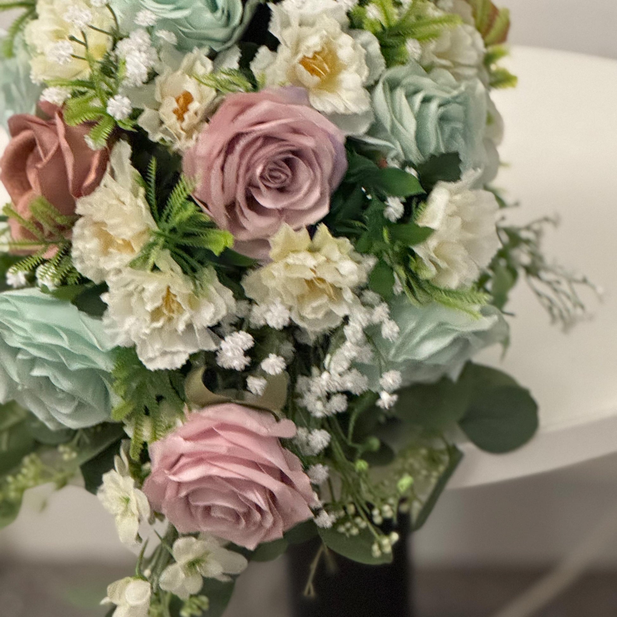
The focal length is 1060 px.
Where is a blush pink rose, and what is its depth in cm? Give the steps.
Position in the image: (230, 477)
Edges: (151, 458), (311, 494)
Apparent size = sqrt((311 - 151)**2 + (494 - 458)**2) = 164 px
True size ~ 7.3 cm
Distance = focal length * true size / apparent size = 1060 * 7.3 / 164 = 47.2 cm
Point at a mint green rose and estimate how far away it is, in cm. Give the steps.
Position in the image: (434, 341)
Edges: (358, 367), (505, 321)
Apparent size = sqrt((505 - 358)**2 + (367 - 321)**2) = 154 px
True size ~ 7.3 cm
Distance = focal length * true size / apparent size = 1060 * 7.3 / 154 = 50.2 cm
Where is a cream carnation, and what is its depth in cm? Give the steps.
Position in the image: (112, 220)
Edges: (95, 282), (129, 146)
Apparent size = sqrt((129 - 95)**2 + (282 - 146)**2) = 140 px
True size ~ 6.2 cm
Distance = focal length * true size / apparent size = 1060 * 6.2 / 140 = 46.9 cm
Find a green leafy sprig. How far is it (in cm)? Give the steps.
Position in the image: (180, 229)
Edges: (150, 160), (202, 270)
Apparent size = sqrt((202 - 150)**2 + (270 - 160)**2) = 122 px
True size ~ 5.4 cm
Distance = focal length * true size / apparent size = 1060 * 5.4 / 122 = 46.9 cm
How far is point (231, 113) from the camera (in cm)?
46.2
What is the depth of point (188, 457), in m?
0.47
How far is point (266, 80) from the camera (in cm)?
48.4
